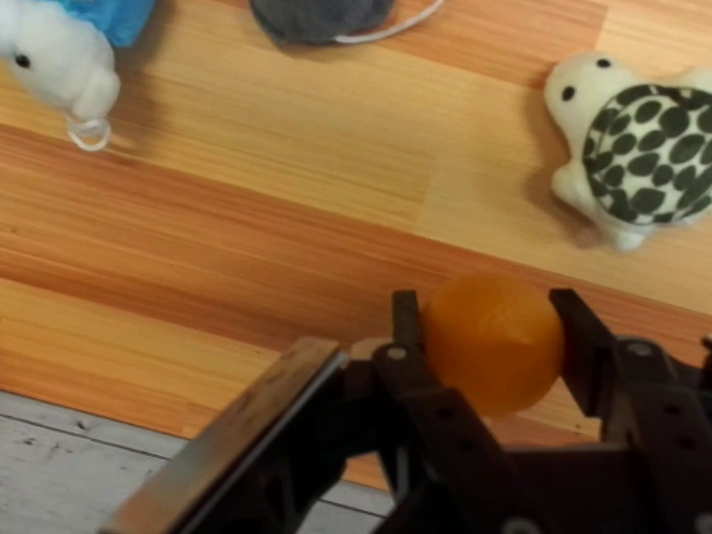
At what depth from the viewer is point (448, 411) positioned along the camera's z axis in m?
0.095

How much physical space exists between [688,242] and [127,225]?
21.7cm

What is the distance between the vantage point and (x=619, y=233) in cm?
17.9

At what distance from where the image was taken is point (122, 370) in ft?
0.796

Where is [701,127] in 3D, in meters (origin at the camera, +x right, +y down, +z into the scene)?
(0.103, -0.042, 0.155)

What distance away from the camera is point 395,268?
0.213 meters

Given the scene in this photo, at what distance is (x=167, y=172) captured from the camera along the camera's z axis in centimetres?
21.6

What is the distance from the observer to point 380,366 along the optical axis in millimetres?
121

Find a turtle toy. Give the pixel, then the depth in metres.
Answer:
(664, 151), 0.158 metres

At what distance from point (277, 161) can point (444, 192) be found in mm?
64

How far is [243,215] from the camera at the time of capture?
21.6cm

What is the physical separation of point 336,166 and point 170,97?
66 millimetres

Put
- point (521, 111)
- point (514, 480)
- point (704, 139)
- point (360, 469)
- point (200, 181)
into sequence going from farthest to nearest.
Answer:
point (360, 469) > point (200, 181) > point (521, 111) > point (704, 139) > point (514, 480)

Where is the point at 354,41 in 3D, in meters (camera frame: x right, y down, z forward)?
(0.000, -0.078, 0.189)

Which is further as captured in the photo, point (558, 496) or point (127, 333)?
point (127, 333)

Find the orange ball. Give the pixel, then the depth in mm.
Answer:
[494, 345], 142 mm

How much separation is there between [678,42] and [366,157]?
0.375ft

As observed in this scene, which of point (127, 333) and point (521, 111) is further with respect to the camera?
point (127, 333)

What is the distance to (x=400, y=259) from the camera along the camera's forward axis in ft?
0.696
